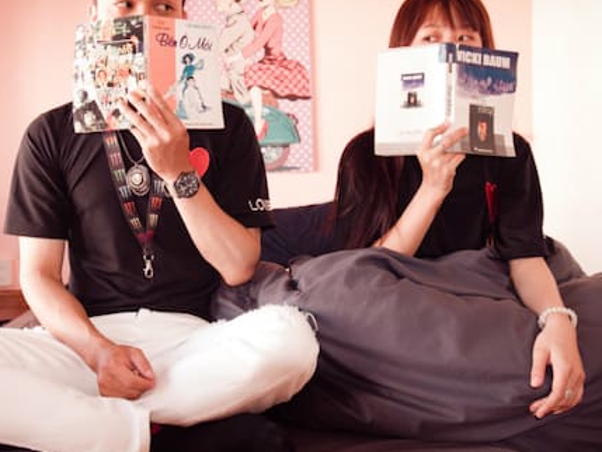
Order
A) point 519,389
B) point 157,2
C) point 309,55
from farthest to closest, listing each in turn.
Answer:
1. point 309,55
2. point 157,2
3. point 519,389

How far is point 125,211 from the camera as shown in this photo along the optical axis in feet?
3.74

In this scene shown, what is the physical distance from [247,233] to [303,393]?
0.30 metres

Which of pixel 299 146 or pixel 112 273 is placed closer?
pixel 112 273

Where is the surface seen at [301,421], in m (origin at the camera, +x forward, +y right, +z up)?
(1.08, 0.00, -0.33)

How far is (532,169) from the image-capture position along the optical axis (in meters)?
1.24

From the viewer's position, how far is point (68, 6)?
3064mm

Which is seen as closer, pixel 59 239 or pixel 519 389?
pixel 519 389

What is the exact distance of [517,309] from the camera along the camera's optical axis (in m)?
1.04

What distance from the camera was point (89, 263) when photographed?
1157 millimetres

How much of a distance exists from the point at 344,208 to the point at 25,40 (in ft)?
7.98

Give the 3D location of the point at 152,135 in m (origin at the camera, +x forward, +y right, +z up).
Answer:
(1.02, -0.24, 0.15)

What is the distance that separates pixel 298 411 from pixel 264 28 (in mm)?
2436

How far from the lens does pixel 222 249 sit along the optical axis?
3.64 feet

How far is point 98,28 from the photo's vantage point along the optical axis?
1004 mm

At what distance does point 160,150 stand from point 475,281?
23.2 inches

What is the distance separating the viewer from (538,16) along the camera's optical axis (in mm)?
3180

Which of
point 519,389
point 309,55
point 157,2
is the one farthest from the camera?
point 309,55

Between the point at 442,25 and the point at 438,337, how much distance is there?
0.61 meters

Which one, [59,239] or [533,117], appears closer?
[59,239]

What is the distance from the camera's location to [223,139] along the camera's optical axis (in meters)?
1.23

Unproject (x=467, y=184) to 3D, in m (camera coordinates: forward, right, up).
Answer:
(1.29, 0.33, 0.08)

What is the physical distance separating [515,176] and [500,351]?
42cm
